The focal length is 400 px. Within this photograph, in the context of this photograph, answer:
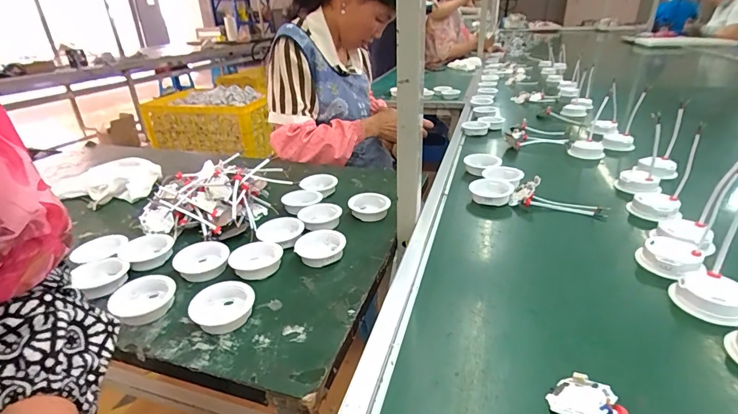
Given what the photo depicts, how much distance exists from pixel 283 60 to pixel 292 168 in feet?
0.947

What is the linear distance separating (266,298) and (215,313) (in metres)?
0.065

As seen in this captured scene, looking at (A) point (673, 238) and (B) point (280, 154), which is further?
(B) point (280, 154)

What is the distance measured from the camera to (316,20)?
1114 mm

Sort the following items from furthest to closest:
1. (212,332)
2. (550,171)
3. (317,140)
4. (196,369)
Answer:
1. (317,140)
2. (550,171)
3. (212,332)
4. (196,369)

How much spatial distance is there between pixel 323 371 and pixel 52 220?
0.270 metres

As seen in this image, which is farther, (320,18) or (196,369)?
(320,18)

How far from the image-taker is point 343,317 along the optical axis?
1.584ft

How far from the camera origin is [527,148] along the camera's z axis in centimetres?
102.6

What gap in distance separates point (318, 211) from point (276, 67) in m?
0.508

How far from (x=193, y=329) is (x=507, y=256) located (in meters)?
0.425

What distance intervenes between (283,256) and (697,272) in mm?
541

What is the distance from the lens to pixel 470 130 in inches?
45.26

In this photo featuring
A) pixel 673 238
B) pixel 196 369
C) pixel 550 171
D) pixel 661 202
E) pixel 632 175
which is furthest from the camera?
pixel 550 171

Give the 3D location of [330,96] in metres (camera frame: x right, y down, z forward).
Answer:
(-0.108, -0.310, 1.119)

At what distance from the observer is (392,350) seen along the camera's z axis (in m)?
0.403

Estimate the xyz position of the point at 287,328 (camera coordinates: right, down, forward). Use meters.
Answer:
(-0.096, 0.143, 0.467)

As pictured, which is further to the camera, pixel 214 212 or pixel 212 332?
pixel 214 212

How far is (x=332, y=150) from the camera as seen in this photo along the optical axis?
1.044 m

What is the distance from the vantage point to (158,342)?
0.455 metres

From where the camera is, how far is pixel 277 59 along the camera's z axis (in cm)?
102.1

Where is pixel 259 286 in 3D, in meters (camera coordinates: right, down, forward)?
(-0.148, 0.108, 0.539)

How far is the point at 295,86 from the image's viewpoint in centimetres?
104.2
